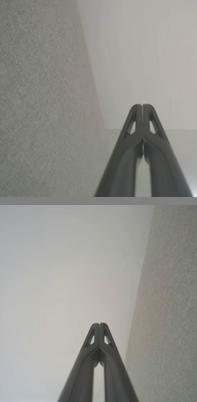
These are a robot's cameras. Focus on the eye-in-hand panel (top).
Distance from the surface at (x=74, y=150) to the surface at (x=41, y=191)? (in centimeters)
~9.5 cm
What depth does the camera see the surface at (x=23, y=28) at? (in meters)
~0.218 m
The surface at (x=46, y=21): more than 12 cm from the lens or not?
yes
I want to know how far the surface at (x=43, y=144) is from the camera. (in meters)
~0.249 m
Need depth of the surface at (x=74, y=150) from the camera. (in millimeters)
~335 mm
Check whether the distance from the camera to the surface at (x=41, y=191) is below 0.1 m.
no
